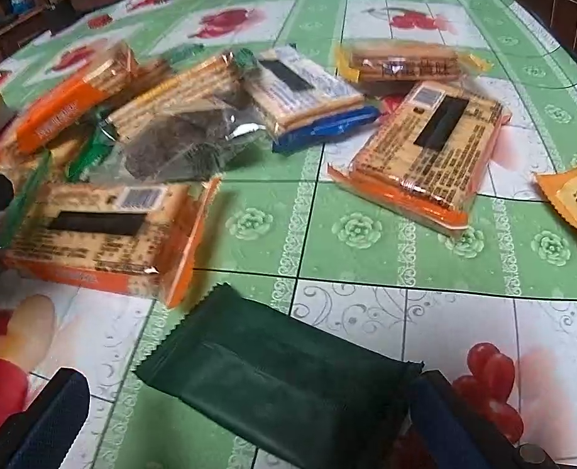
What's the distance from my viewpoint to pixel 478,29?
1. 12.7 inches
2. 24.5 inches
1

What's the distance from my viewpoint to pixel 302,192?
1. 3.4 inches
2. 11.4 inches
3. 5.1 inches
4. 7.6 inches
4

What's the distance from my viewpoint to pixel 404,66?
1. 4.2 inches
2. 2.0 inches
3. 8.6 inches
3

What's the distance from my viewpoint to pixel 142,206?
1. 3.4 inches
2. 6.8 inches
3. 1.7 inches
2

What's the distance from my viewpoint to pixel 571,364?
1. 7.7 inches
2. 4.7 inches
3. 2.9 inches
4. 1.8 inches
2

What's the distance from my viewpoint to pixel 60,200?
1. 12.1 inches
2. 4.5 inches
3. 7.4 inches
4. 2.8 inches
3

